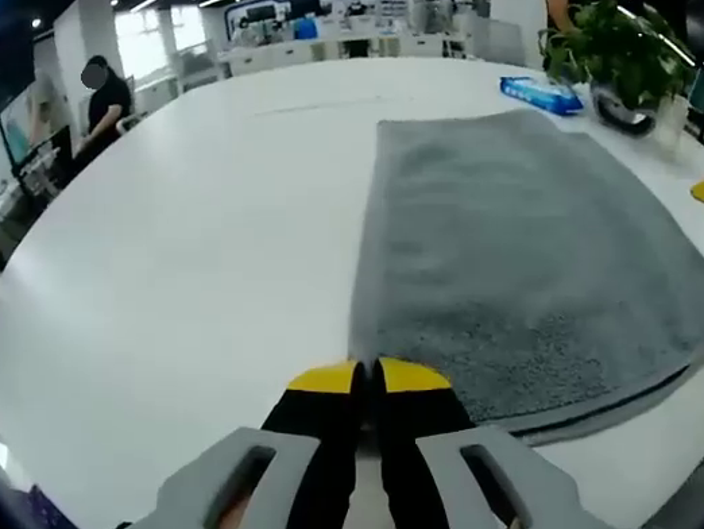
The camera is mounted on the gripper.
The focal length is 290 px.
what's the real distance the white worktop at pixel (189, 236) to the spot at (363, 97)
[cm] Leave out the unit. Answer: 37.9
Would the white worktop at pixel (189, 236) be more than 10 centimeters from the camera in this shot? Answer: Yes.
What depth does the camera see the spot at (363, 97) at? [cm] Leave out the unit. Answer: 43.6
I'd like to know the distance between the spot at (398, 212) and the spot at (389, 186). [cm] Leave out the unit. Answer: 3.8
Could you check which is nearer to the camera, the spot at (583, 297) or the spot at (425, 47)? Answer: spot at (583, 297)
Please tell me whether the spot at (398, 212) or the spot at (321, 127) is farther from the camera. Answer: spot at (321, 127)
